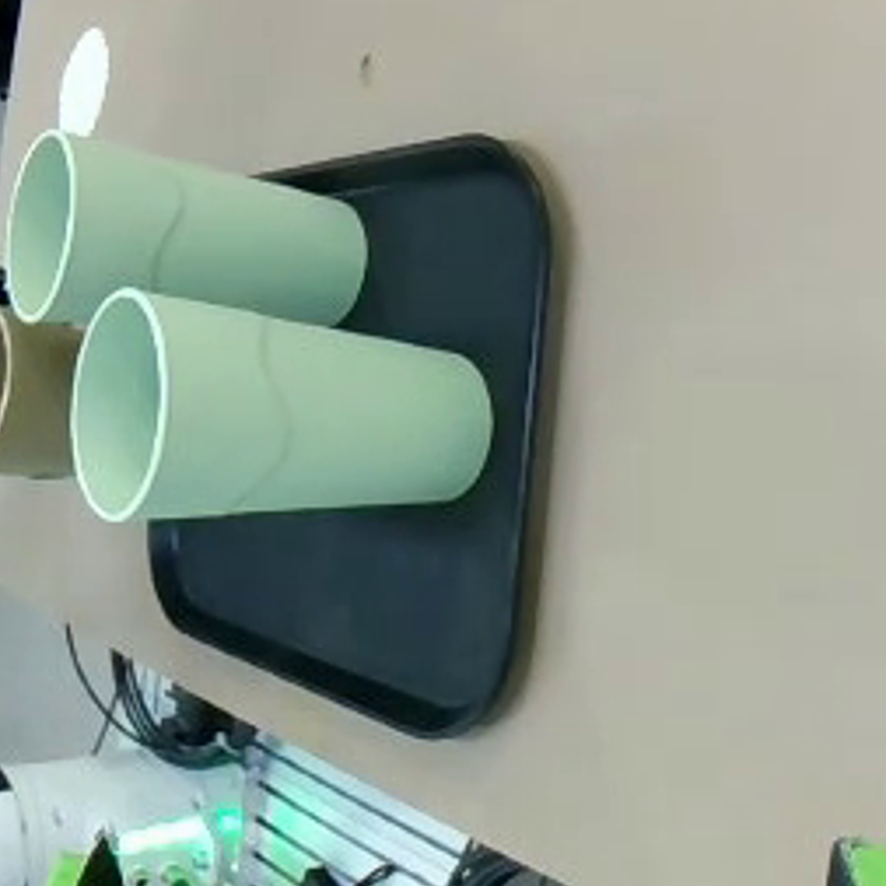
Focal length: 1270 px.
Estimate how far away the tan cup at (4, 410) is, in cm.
64.7
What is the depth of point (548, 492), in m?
0.513
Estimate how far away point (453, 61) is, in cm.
56.2
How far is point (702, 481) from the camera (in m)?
0.448
